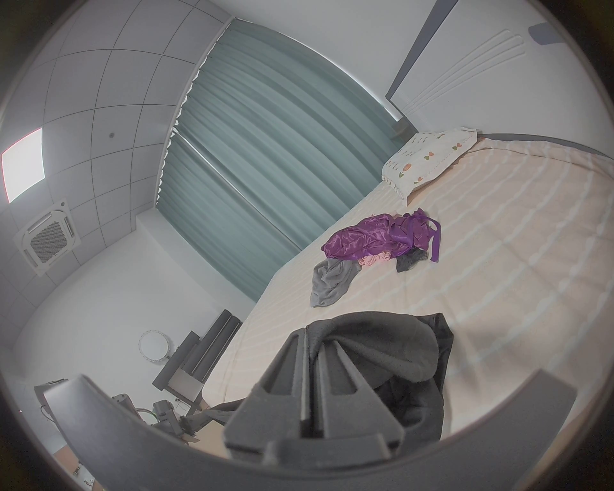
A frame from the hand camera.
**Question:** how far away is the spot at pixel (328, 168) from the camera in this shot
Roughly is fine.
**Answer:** 1.5 m.

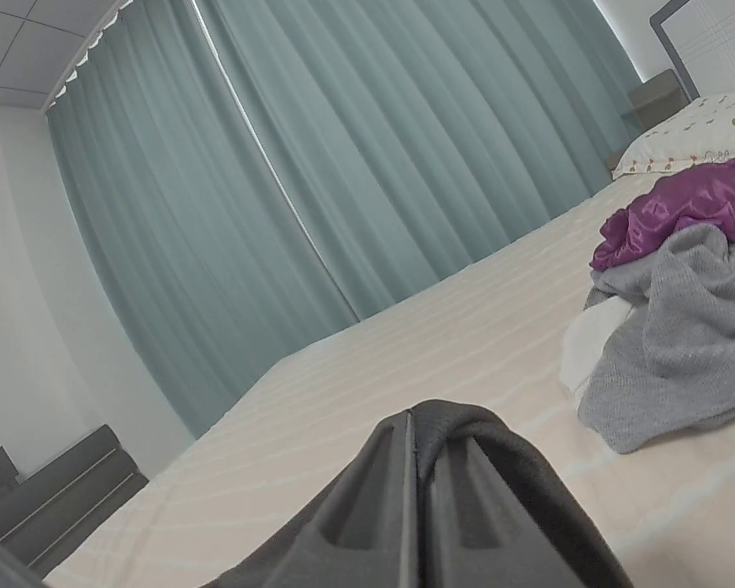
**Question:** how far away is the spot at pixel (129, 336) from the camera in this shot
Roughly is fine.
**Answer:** 2.2 m.

